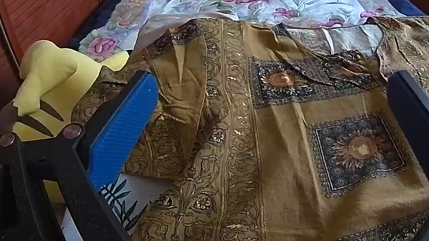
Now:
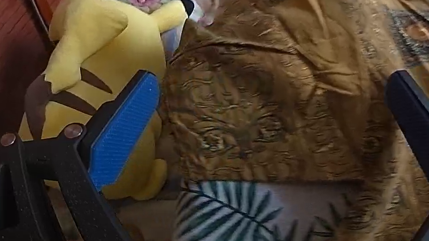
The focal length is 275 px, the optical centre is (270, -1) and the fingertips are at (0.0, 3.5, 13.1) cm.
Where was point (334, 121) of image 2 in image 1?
[172, 140]
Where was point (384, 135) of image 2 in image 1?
[196, 153]
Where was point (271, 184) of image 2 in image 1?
[128, 175]
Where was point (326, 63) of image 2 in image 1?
[174, 100]
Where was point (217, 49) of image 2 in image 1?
[105, 85]
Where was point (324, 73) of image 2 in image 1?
[170, 106]
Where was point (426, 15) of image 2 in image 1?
[296, 64]
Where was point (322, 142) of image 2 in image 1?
[162, 153]
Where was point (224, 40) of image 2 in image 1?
[112, 80]
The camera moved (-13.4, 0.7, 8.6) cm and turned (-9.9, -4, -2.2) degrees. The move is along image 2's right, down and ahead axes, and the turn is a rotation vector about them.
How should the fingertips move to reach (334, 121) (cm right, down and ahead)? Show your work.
In image 1: (172, 140)
Lens distortion: too large to triangulate
Depth ≈ 18.2 cm
Right of the camera ≈ 4.6 cm
Down from the camera ≈ 8.9 cm
Offset = (right, down, depth) − fingertips = (4.6, 8.9, 18.2) − (0.0, 3.5, 13.1) = (4.6, 5.4, 5.1) cm
Between the fingers? no
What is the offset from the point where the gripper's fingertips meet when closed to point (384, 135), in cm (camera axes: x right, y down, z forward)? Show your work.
In image 1: (196, 153)
Lens distortion: too large to triangulate
Depth ≈ 16.4 cm
Right of the camera ≈ 8.0 cm
Down from the camera ≈ 9.6 cm
Offset = (right, down, depth) − fingertips = (8.0, 9.6, 16.4) − (0.0, 3.5, 13.1) = (8.0, 6.1, 3.3) cm
Between the fingers? no
